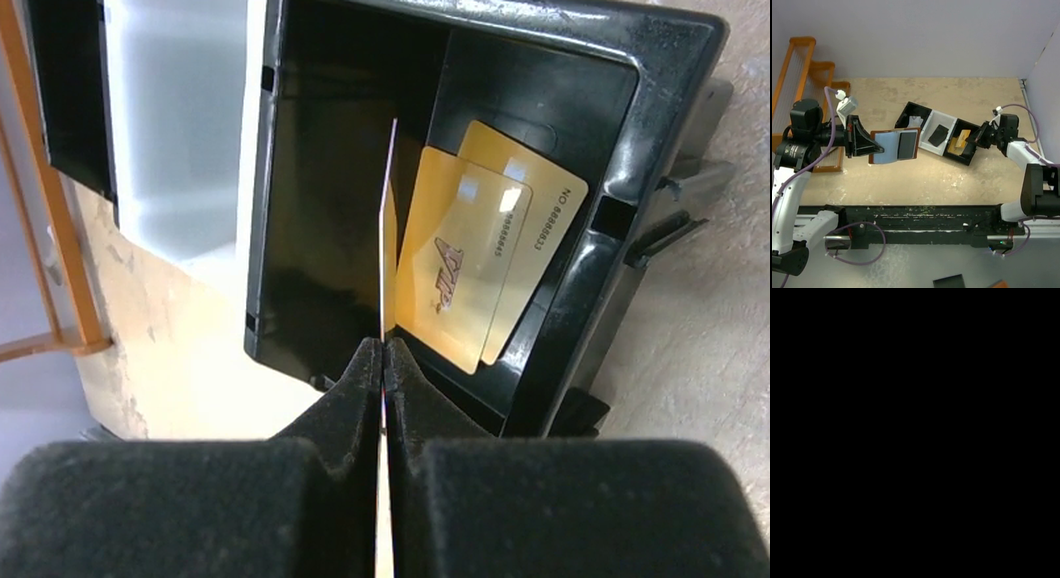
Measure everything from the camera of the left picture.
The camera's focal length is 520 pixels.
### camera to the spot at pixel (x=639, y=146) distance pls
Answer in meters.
~0.09 meters

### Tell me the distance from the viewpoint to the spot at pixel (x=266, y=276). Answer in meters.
~0.19 meters

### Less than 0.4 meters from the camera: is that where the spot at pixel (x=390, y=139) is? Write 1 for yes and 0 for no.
1

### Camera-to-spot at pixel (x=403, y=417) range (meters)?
~0.09 meters

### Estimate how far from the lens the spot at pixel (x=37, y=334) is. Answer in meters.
~0.72 meters

